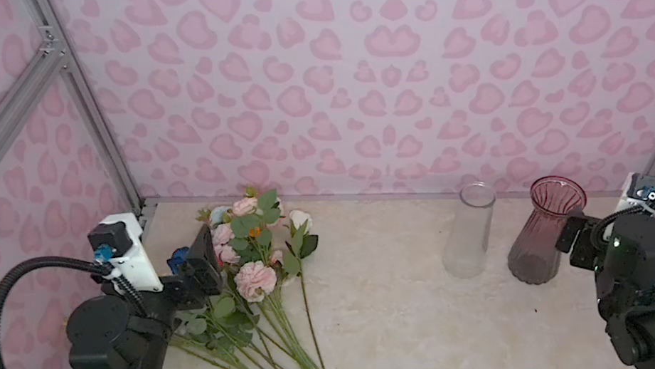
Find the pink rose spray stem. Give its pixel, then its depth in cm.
(267, 350), 96.7 cm
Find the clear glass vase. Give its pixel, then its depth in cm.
(463, 258), 112.0 cm
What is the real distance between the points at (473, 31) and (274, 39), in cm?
36.7
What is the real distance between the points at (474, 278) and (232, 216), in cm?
51.0
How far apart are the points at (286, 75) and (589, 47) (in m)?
0.57
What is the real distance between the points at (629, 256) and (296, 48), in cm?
69.6
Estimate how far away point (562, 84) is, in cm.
104.9
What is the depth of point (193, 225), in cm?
119.8
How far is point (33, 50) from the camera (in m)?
0.91
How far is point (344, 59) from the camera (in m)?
1.01
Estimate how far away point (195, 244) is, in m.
0.62
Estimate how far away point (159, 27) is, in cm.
96.0
